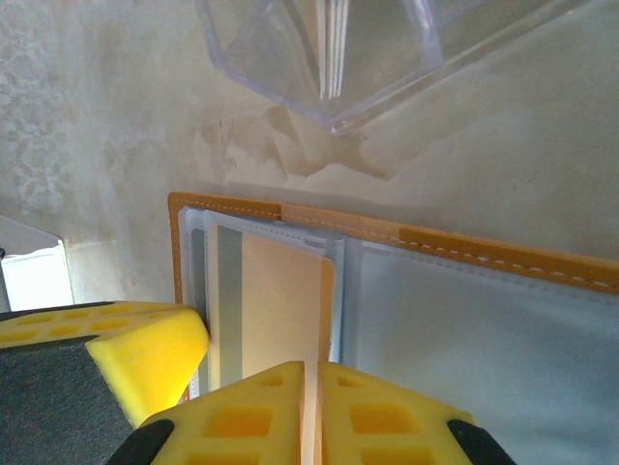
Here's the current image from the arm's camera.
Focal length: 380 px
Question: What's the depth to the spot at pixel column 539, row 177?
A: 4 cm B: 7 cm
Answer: B: 7 cm

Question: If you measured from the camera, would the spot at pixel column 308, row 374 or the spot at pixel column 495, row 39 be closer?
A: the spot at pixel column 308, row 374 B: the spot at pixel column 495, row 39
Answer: B: the spot at pixel column 495, row 39

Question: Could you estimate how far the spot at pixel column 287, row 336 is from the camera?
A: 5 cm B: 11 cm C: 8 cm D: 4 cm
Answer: B: 11 cm

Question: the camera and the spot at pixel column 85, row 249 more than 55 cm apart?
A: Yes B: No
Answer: B: No

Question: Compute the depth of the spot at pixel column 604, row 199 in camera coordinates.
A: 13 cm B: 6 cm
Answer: B: 6 cm

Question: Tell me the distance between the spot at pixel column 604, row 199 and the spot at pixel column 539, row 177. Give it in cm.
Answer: 1 cm

